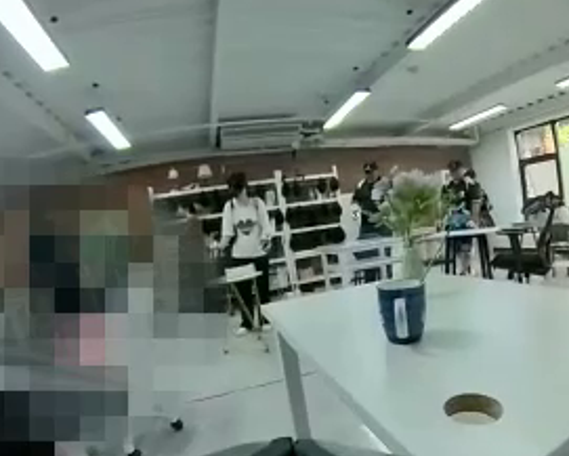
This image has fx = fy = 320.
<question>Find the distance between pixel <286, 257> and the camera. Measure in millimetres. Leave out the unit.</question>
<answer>5420</answer>
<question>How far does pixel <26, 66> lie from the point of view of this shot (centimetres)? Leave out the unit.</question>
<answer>257.9</answer>
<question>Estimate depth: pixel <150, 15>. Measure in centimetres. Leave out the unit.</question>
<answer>252.9</answer>
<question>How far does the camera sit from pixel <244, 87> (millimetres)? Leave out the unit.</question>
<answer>4309</answer>
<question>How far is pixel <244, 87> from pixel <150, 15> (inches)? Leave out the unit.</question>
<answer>74.3</answer>
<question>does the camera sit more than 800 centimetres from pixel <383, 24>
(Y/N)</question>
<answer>N</answer>
